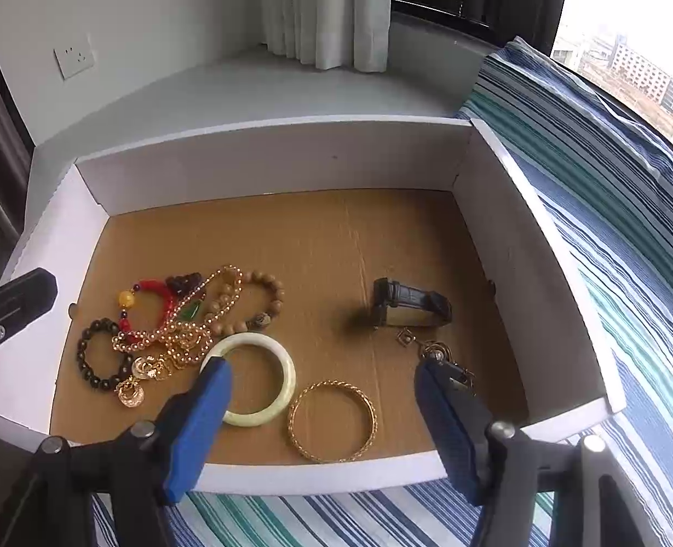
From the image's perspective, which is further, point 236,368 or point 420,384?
point 236,368

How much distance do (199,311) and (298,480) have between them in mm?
197

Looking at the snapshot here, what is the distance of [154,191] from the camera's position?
13.72 inches

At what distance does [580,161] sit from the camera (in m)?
0.398

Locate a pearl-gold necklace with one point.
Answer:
(184, 330)

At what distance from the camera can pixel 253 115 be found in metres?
0.510

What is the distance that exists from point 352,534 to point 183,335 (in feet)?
0.712

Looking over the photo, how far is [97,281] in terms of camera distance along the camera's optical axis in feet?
1.001

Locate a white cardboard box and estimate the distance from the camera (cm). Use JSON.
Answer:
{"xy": [272, 155], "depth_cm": 33.5}

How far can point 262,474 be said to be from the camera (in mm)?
137

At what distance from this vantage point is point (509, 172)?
270mm

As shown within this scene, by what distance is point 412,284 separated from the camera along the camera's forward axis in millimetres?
314

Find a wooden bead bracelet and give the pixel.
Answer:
(266, 298)

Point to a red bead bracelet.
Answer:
[157,292]

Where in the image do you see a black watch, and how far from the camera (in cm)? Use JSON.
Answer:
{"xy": [409, 305], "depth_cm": 25.3}

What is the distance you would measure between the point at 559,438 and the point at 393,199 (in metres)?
0.303

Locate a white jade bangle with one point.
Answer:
(275,406)

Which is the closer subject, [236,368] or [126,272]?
[236,368]

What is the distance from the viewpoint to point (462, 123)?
318 mm

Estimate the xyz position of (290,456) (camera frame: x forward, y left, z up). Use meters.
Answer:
(0.223, 0.033, -0.137)

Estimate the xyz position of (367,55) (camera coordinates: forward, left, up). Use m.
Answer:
(0.588, -0.069, 0.449)

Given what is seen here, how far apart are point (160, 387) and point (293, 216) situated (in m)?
0.222

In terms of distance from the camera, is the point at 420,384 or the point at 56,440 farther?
the point at 420,384
